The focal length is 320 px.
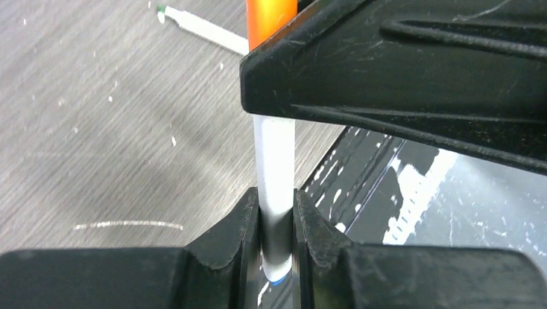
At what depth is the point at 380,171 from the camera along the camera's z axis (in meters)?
0.334

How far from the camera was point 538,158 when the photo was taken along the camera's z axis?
6.7 cm

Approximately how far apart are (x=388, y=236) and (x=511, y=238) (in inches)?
7.51

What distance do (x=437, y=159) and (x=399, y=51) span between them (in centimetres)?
33.4

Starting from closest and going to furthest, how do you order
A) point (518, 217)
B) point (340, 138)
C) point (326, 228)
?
1. point (326, 228)
2. point (340, 138)
3. point (518, 217)

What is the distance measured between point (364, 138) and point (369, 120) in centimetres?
26.5

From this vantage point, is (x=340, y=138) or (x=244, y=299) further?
(x=340, y=138)

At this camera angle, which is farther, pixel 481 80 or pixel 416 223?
pixel 416 223

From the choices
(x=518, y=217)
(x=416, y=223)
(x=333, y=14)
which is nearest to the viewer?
(x=333, y=14)

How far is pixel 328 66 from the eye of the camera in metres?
0.071

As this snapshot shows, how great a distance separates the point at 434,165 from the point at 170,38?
30.2cm

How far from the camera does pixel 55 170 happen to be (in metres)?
0.239

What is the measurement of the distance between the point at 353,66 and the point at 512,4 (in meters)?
0.031

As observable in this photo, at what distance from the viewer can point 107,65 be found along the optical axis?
0.255 meters

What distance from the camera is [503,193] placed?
1.293ft

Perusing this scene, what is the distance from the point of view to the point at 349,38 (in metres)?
0.067

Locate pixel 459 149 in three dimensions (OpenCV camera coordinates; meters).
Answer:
(0.042, -0.001, 0.072)

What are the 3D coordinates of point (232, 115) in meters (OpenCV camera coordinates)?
(-0.037, -0.034, 0.286)

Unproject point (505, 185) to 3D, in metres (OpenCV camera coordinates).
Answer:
(0.292, 0.038, 0.397)

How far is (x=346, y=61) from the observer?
0.070 metres

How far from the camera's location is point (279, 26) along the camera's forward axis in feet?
0.246

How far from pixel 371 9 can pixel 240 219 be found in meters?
0.070

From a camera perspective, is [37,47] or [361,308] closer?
[361,308]
